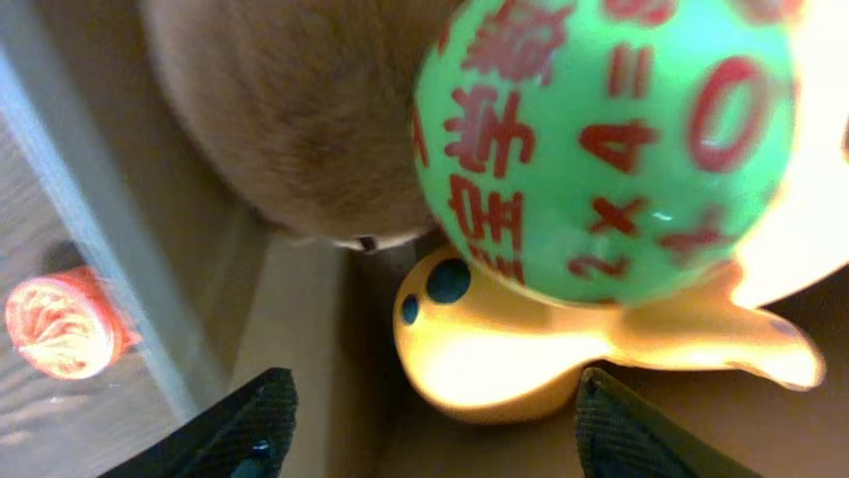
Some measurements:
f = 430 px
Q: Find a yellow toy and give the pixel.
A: x=557, y=359
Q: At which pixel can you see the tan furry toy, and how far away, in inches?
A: x=293, y=120, 3in
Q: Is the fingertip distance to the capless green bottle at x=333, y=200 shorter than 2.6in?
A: can't see any capless green bottle
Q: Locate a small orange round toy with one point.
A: x=60, y=325
